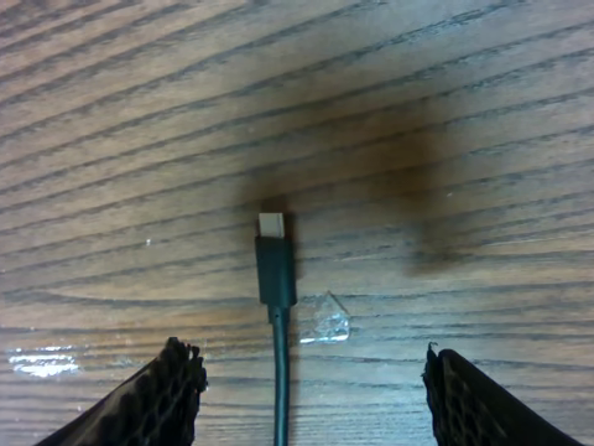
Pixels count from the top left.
Q: Is the spot at [20, 397] further away from the camera than the spot at [516, 17]?
A: No
B: Yes
A: B
Q: From the camera, how far is the spot at [415, 307]?
A: 20.5 centimetres
B: 11.9 centimetres
C: 6.9 centimetres
A: B
Q: What is the direct line distance between the spot at [385, 72] and the spot at [20, 397]?
A: 9.8 centimetres
B: 18.0 centimetres
C: 32.8 centimetres
D: 60.1 centimetres
A: B
Q: Need depth of the spot at [421, 148] from the camera.
A: 7.4 centimetres
B: 10.6 centimetres
A: B
Q: Let me check the distance from the spot at [500, 207] to the spot at [421, 148].
A: 5.2 centimetres
B: 10.1 centimetres
C: 2.7 centimetres
D: 1.4 centimetres
A: C
